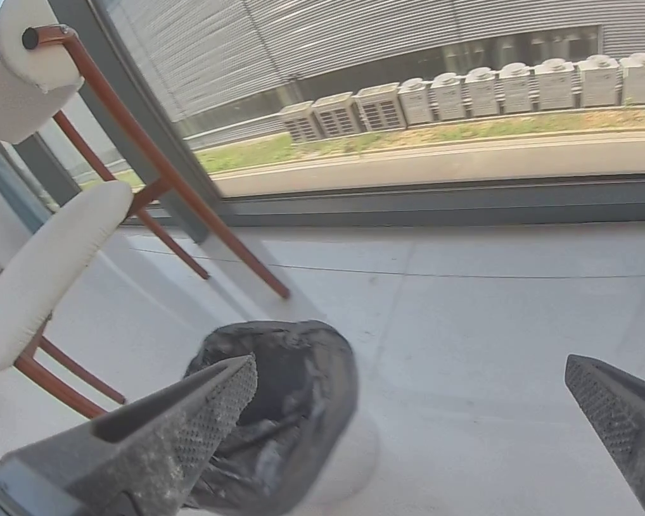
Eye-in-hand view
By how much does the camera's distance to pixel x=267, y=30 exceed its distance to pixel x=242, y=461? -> 299 millimetres.
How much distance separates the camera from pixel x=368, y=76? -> 618 millimetres.
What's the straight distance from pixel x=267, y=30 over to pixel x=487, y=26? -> 472 millimetres.
